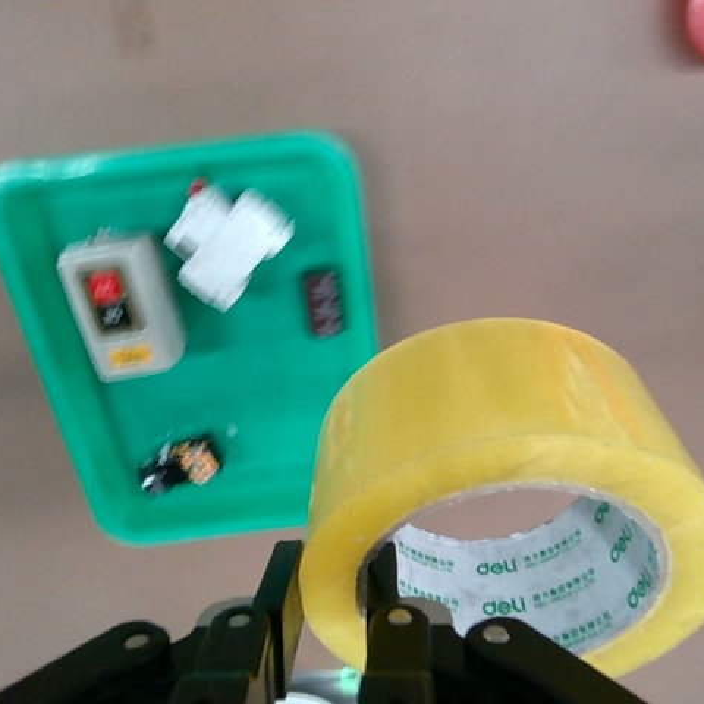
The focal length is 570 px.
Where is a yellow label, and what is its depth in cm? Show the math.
Location: (137, 355)
Edges: (109, 359), (151, 353)
Size in pixels = √((151 - 109)² + (359 - 353)²) = 42 px
Real size ≈ 3.2 cm
Depth = focal length × real size / size in pixels = 570 × 3.2 / 42 = 43.4 cm
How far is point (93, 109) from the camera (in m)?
0.389
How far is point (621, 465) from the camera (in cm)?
11.6
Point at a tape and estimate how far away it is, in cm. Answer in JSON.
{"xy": [495, 404], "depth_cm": 12.1}
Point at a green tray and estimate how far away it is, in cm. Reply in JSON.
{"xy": [254, 382], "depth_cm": 48.6}
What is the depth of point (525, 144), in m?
0.417
